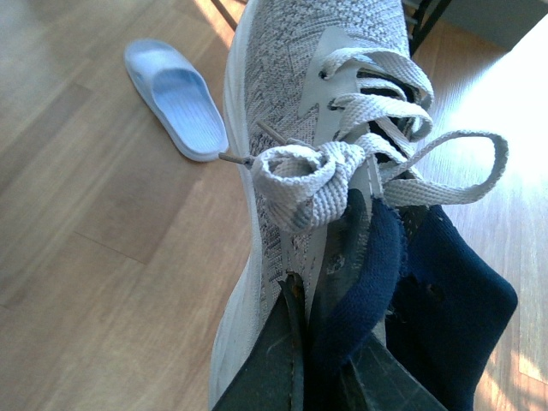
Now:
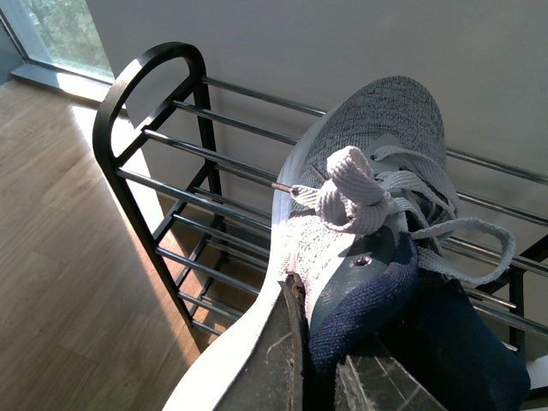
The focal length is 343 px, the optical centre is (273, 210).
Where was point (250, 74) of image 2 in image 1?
out of view
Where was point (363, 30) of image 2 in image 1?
out of view
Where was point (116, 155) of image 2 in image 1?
out of view
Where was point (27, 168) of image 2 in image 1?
out of view
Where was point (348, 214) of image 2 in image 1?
moved
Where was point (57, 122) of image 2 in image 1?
out of view
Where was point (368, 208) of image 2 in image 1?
moved
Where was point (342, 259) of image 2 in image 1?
moved
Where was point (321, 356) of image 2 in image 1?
on the gripper
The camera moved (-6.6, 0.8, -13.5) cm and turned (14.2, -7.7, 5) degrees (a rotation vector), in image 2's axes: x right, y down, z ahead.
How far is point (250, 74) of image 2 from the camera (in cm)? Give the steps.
Match in image 1: out of view, so can't triangulate
Depth ≈ 41.1 cm
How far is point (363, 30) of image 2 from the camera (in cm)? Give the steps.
Match in image 1: out of view, so can't triangulate
Depth ≈ 32.3 cm
